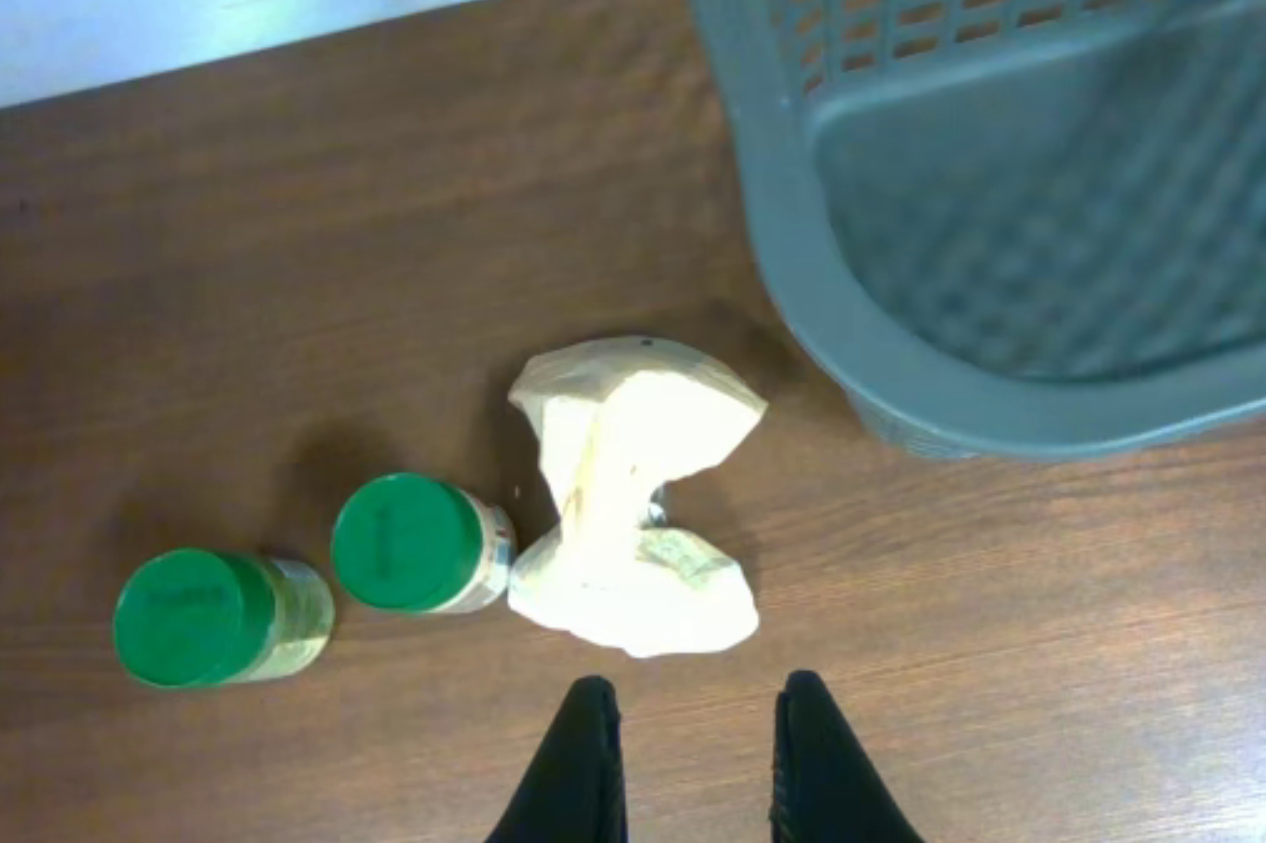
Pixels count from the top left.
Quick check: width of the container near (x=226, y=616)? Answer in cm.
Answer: Maybe 6.2 cm.
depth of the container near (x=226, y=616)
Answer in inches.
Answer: Approximately 15.1 in.
